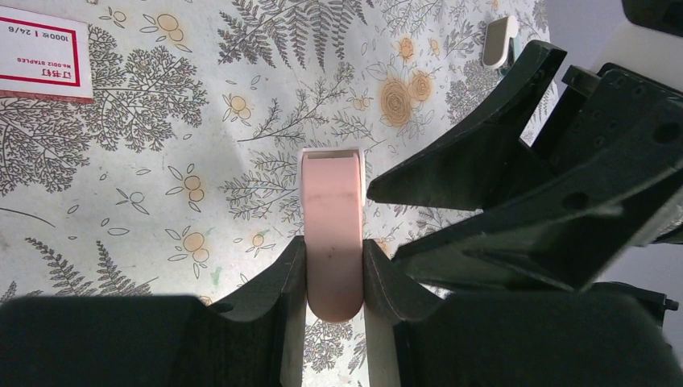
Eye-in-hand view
The point at x=24, y=32 is more remote from the camera than the point at x=124, y=357 by 12.5 centimetres.
Relative to the camera, the point at x=238, y=243 is deeper than the pink stapler at x=332, y=218 by 10.4 centimetres.
Between the point at x=334, y=264 and the pink stapler at x=332, y=218, the distance is 1.8 centimetres.
The estimated depth of the point at x=334, y=264 from the camera is 13.0 centimetres.
